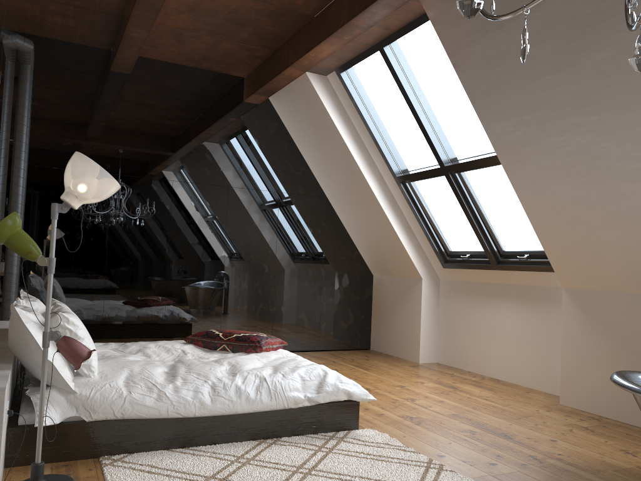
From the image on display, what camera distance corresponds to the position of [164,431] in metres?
3.17

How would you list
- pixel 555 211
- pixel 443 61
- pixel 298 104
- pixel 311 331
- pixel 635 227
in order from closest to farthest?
pixel 635 227
pixel 555 211
pixel 443 61
pixel 298 104
pixel 311 331

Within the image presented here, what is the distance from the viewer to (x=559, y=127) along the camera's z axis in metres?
3.91

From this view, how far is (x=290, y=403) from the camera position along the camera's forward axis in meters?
3.48

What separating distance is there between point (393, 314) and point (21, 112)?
476cm

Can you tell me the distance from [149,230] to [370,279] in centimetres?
299

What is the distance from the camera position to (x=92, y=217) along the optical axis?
19.7 feet

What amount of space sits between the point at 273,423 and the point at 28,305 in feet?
6.04

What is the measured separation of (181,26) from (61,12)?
1.10 metres

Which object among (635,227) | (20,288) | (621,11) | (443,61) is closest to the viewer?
(621,11)

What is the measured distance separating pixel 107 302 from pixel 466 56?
4.41m

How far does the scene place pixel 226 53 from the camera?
605 cm

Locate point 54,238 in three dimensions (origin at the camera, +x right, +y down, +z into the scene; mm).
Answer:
(-1243, -10, 2590)

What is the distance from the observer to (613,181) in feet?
12.5

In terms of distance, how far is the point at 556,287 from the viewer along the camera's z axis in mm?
5216

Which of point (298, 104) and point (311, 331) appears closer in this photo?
point (298, 104)

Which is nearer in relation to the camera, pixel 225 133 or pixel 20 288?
pixel 20 288

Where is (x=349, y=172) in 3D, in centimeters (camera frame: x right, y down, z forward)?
(34, -79, 649)

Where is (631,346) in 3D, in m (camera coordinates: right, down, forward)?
(2.38, 0.81, 4.25)

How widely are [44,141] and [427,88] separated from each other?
156 inches

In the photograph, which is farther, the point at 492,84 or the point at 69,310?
the point at 492,84

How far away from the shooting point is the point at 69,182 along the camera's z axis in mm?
2579

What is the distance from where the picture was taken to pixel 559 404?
476cm
